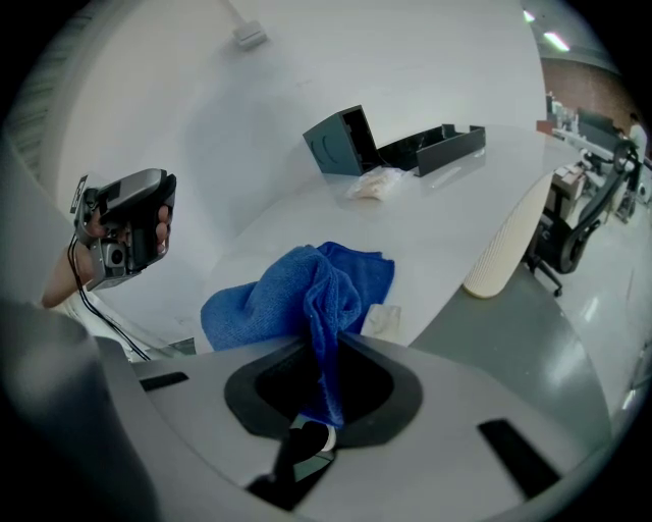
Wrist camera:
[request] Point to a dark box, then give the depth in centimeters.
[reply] (341, 139), 28.5 cm
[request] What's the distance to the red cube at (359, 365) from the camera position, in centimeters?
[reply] not in the image
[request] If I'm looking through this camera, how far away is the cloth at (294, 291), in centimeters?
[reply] 10.6 cm
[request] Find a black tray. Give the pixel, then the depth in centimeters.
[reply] (442, 147), 19.4 cm
